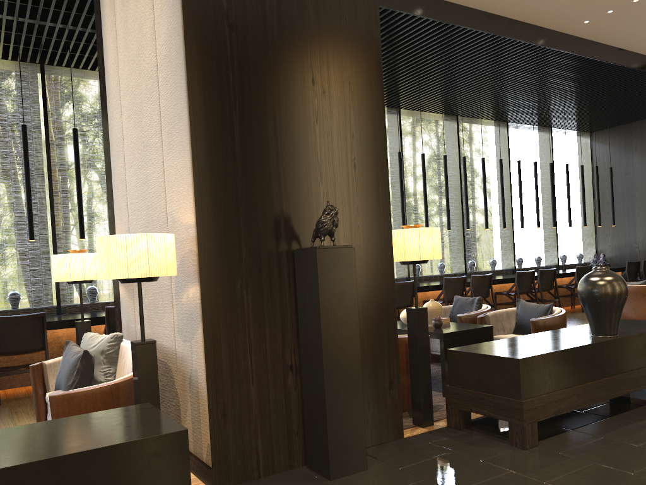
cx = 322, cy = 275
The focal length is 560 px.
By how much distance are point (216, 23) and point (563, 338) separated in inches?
115

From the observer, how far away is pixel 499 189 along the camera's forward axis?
12.3 meters

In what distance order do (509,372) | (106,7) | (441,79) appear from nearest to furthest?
(509,372), (106,7), (441,79)

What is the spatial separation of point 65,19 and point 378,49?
484cm

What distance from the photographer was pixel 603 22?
299 inches

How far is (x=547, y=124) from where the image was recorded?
1237 cm

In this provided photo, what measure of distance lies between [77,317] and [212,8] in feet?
14.1

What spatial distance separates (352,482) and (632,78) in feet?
30.8

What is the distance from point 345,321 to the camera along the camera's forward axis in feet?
9.65

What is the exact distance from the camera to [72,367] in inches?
140

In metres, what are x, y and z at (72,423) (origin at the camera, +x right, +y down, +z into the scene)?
(-1.05, 0.62, 2.34)

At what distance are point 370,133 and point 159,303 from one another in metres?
1.70

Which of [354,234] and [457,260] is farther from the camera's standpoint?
[457,260]

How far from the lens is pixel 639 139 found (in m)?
12.6

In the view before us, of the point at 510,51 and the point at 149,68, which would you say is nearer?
the point at 149,68

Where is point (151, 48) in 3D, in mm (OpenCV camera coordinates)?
(-1042, -1373, 3386)

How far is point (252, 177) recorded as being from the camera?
299 cm

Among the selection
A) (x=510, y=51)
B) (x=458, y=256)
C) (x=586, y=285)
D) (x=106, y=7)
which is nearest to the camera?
(x=586, y=285)

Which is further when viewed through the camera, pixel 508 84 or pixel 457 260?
pixel 457 260

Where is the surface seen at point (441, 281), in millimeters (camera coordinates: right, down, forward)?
(2061, 110, 9729)

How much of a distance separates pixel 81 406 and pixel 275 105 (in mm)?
1881

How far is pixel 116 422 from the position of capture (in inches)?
90.7

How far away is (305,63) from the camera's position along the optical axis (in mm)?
3176
